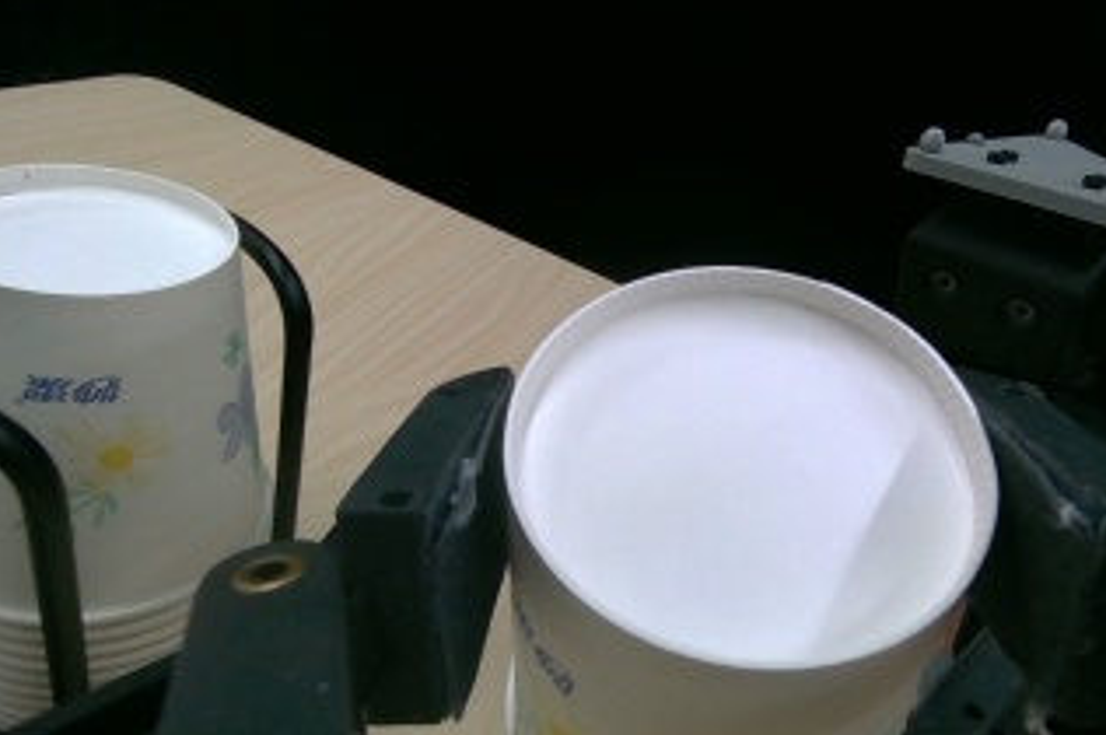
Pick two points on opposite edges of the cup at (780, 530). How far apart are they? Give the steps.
Real size: about 4.5 cm
Edge pixels: (512, 530), (992, 530)
Size in the image = 992 - 512 = 480 px
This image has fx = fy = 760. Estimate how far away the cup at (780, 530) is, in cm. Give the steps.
Depth = focal length * real size / size in the image = 760 * 4.5 / 480 = 7.1 cm
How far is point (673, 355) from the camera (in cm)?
8.6
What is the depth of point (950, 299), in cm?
17.4
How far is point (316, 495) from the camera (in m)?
0.294
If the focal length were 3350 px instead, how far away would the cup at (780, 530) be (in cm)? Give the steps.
Depth = focal length * real size / size in the image = 3350 * 4.5 / 480 = 31.4 cm
